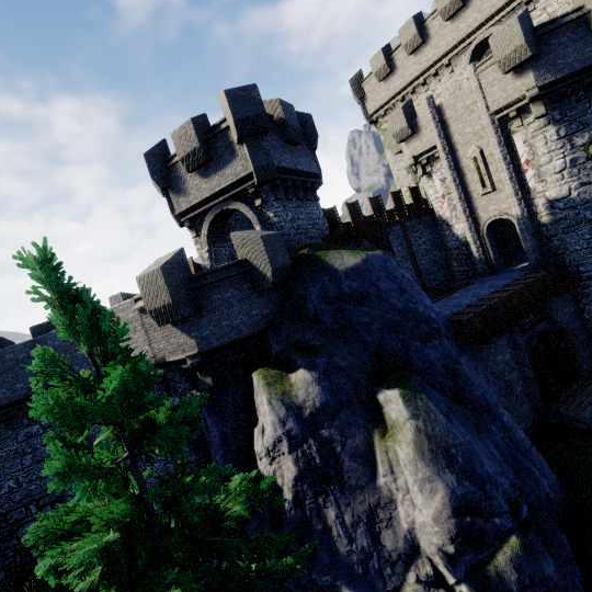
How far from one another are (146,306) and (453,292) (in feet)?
52.3

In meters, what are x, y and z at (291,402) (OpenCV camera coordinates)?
(-0.19, 3.15, 10.56)

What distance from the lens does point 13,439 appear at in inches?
662

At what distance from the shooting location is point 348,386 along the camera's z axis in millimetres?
10837

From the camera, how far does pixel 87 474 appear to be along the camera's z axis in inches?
239

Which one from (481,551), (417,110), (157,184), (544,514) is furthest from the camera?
(417,110)

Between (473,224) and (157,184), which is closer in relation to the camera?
(157,184)

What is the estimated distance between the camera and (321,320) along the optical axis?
12.0 metres

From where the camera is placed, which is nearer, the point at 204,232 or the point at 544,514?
the point at 544,514

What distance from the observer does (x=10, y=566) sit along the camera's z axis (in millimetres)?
16776

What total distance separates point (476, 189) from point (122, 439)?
21722 millimetres

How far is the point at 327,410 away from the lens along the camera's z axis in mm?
10408

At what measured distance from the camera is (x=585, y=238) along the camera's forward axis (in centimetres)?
1772

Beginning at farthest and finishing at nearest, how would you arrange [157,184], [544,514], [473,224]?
[473,224]
[157,184]
[544,514]

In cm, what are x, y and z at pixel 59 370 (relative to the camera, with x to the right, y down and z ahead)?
(-461, 143, 664)

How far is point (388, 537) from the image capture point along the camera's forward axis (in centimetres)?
931

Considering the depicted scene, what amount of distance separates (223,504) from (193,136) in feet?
43.3

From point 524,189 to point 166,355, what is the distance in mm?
19452

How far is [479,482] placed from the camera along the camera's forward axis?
30.7ft

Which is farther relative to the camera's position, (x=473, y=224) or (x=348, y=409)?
(x=473, y=224)

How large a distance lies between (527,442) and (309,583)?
8.56m

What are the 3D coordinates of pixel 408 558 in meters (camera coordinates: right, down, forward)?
(2.75, 6.50, 9.15)

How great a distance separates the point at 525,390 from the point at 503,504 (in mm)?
8135
